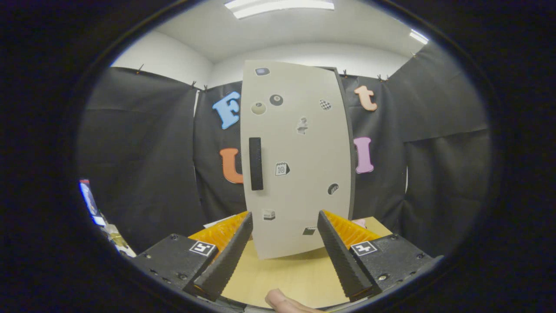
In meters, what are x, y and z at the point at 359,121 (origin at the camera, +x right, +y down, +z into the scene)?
(0.633, -0.382, 1.004)

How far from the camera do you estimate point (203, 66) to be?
1453 millimetres

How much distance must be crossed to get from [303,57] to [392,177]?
1.84m

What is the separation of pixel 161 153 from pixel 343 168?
1.16m

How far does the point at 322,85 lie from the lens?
0.43 meters

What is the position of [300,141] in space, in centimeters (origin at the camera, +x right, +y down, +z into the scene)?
(5.1, -7.0, 40.8)

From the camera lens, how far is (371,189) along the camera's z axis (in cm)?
98.0

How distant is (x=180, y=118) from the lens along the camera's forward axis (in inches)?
36.38

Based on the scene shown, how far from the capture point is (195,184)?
1.02 m

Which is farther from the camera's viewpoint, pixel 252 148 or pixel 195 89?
pixel 195 89

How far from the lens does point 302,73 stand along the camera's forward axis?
41.3 cm

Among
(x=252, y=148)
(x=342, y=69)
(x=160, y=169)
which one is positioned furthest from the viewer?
(x=342, y=69)

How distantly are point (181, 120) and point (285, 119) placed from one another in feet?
3.43

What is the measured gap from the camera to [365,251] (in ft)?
0.21

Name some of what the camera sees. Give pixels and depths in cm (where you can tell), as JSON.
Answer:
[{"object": "tall pale shoe cabinet", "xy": [299, 161], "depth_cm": 40.9}, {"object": "wooden table", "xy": [287, 274]}, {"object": "dark vertical handle", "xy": [256, 164]}]

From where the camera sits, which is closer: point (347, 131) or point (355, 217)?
point (347, 131)

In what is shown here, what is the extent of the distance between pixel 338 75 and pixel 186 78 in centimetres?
189.9

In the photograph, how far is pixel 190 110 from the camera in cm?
99.8
